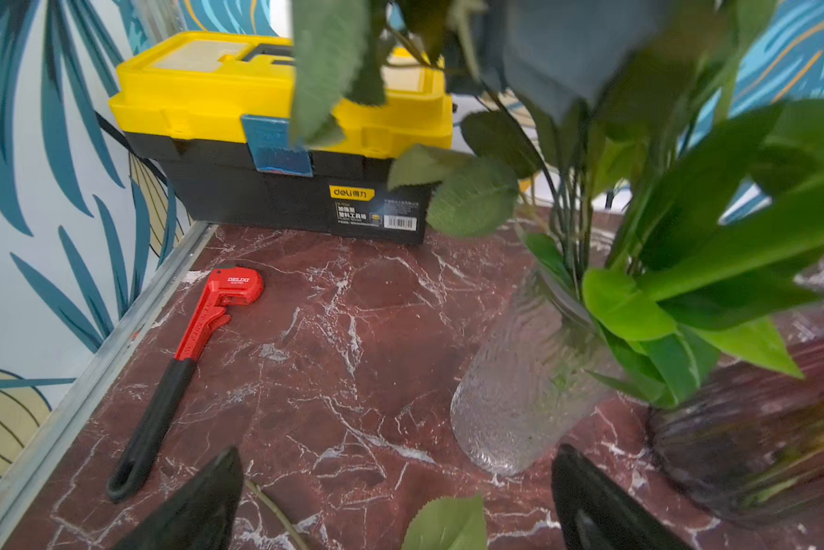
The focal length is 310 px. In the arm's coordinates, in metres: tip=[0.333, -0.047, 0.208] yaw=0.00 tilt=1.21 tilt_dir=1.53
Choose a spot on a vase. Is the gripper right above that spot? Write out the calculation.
Vase: at (526, 391)
Going straight down, the gripper lands at: (371, 534)
Gap right in the picture ≈ 0.084 m
Gap up in the picture ≈ 0.052 m
Picture right, in the arm's axes = (cos(yaw), sin(yaw)) = (cos(0.00), sin(0.00)) = (1.000, 0.000)
Picture up, in the arm's axes = (-sin(yaw), cos(yaw)) = (0.000, 1.000)
Move = gap right × picture right + gap up × picture up = 0.084 × (1.000, 0.000) + 0.052 × (0.000, 1.000) = (0.084, 0.052) m
Target = tip + move = (0.333, -0.047) + (0.084, 0.052) = (0.417, 0.005) m
Distance to move = √(0.084² + 0.052²) = 0.099 m
Lined up (within 0.02 m)? 0.099 ≥ 0.02, so no
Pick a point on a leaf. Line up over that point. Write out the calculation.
Leaf: at (473, 200)
Going straight down, the gripper lands at: (371, 534)
Gap right in the picture ≈ 0.030 m
Gap up in the picture ≈ 0.086 m
Picture right, in the arm's axes = (cos(yaw), sin(yaw)) = (cos(0.00), sin(0.00)) = (1.000, 0.000)
Picture up, in the arm's axes = (-sin(yaw), cos(yaw)) = (0.000, 1.000)
Move = gap right × picture right + gap up × picture up = 0.030 × (1.000, 0.000) + 0.086 × (0.000, 1.000) = (0.030, 0.086) m
Target = tip + move = (0.333, -0.047) + (0.030, 0.086) = (0.363, 0.039) m
Distance to move = √(0.030² + 0.086²) = 0.091 m
Lined up before the move (within 0.02 m)? 0.091 ≥ 0.02, so no
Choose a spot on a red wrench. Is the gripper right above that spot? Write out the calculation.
Red wrench: at (234, 287)
Going straight down, the gripper lands at: (371, 534)
Gap right in the picture ≈ -0.165 m
Gap up in the picture ≈ 0.205 m
Picture right, in the arm's axes = (cos(yaw), sin(yaw)) = (cos(0.00), sin(0.00)) = (1.000, 0.000)
Picture up, in the arm's axes = (-sin(yaw), cos(yaw)) = (0.000, 1.000)
Move = gap right × picture right + gap up × picture up = -0.165 × (1.000, 0.000) + 0.205 × (0.000, 1.000) = (-0.165, 0.205) m
Target = tip + move = (0.333, -0.047) + (-0.165, 0.205) = (0.168, 0.158) m
Distance to move = √((-0.165)² + 0.205²) = 0.263 m
Lined up (within 0.02 m)? 0.263 ≥ 0.02, so no
